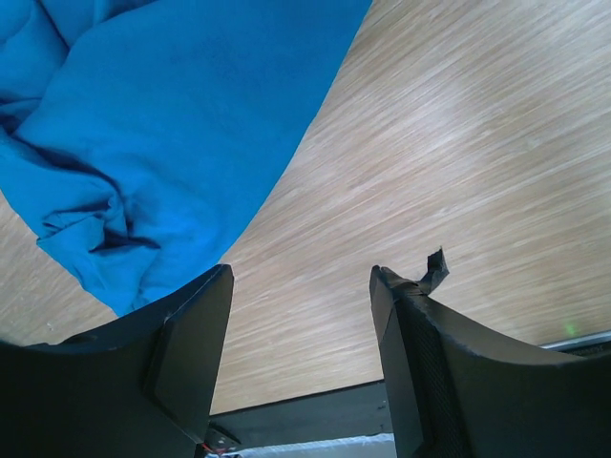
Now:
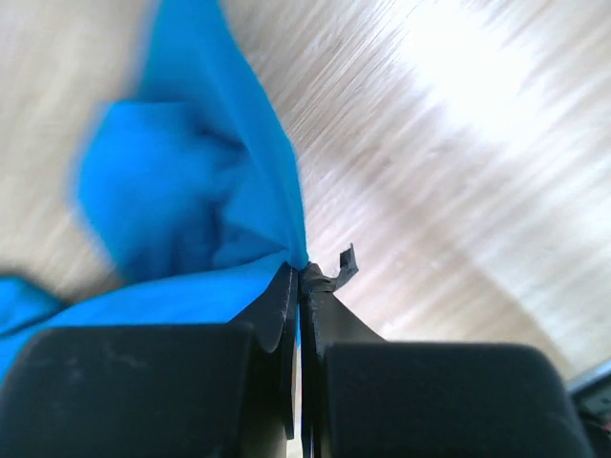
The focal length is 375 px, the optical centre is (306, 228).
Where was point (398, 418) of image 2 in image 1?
on the gripper
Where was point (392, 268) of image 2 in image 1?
[478, 138]
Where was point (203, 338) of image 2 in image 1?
on the gripper
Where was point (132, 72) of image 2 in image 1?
out of view
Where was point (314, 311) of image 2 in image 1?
on the gripper
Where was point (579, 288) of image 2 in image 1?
out of view
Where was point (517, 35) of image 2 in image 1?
out of view
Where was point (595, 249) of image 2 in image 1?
out of view
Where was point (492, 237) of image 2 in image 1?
out of view
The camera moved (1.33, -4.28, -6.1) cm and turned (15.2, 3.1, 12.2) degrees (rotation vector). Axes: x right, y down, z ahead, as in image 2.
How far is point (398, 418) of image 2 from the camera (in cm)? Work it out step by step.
Match in image 1: it moves with the camera, so can't triangulate
Estimated depth ~ 3.0 cm
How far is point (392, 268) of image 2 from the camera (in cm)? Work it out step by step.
Match in image 1: (478, 138)
Lens distortion: small
Corrected for the turn = (478, 138) rotated by (-15.2, -3.1, -12.2) degrees = (437, 209)
Disparity in y = 209 - 268 = -59 px
Pixels from centre = 209 - 228 = -19 px
Depth = (focal length * move down - pixels from centre * move ahead) / disparity = (375 * (-4.28) - (-19) * (-6.1)) / (-59) = (-1605 - 115.9) / (-59) = -1720.9 / (-59) = 29.2 cm
